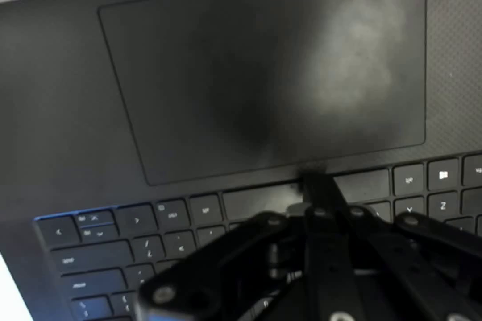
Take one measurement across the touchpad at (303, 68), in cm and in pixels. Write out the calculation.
Real span ≈ 14.2 cm
Edges: (123, 96), (421, 51)
Span in pixels = √((421 − 123)² + (96 − 51)²) = 301 px
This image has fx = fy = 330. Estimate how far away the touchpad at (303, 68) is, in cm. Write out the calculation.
Distance from the camera = focal length × real span ÷ span in pixels = 330 × 14.2 ÷ 301 = 15.6 cm
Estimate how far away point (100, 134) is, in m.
0.162
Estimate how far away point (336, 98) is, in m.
0.159
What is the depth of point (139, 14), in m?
0.144
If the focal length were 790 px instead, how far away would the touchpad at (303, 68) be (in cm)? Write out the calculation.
Distance from the camera = focal length × real span ÷ span in pixels = 790 × 14.2 ÷ 301 = 37.3 cm
